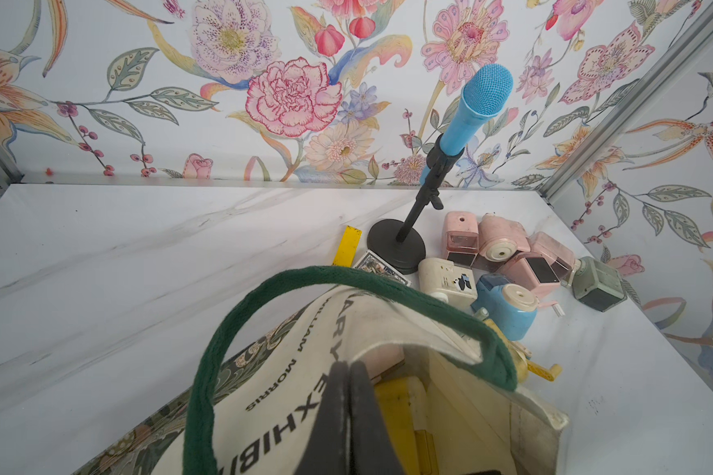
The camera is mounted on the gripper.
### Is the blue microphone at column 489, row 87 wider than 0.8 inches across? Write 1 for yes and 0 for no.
1

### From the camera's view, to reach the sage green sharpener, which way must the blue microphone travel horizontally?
right

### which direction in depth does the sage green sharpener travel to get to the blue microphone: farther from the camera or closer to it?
closer

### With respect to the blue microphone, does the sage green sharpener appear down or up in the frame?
down

